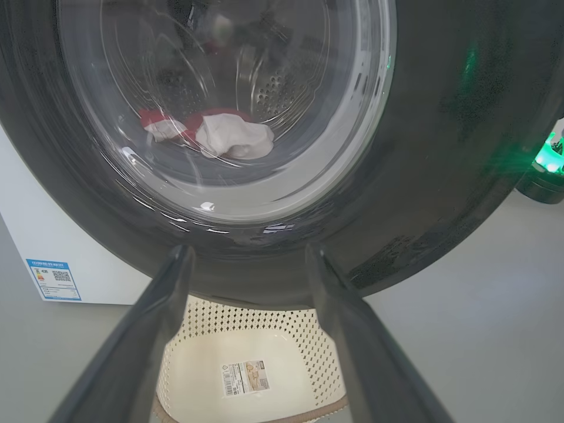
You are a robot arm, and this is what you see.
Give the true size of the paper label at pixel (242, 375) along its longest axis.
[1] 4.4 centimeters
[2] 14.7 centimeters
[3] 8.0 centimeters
[3]
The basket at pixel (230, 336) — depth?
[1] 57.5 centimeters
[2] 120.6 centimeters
[1]
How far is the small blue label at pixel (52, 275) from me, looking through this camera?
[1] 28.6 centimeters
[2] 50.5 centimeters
[2]
